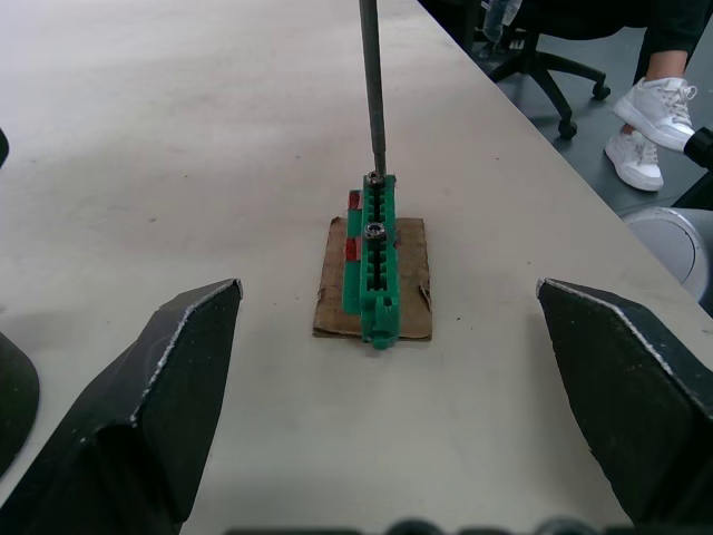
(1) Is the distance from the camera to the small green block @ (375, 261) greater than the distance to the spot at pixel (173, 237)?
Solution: no
